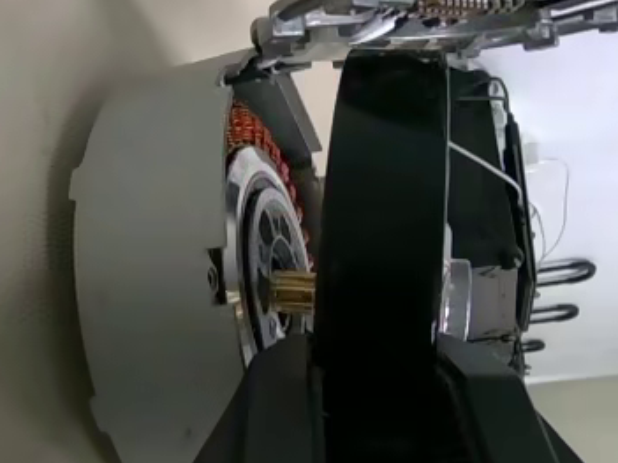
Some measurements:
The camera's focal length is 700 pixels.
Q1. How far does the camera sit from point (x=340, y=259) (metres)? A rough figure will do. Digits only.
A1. 0.09

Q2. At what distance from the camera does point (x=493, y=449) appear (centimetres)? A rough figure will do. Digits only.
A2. 7

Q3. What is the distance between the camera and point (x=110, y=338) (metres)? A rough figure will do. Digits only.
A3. 0.10

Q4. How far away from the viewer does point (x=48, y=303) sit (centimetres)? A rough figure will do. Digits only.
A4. 11

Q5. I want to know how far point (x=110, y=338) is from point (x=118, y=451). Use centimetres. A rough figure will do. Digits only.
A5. 2

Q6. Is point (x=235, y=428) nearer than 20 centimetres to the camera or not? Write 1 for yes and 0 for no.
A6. 1

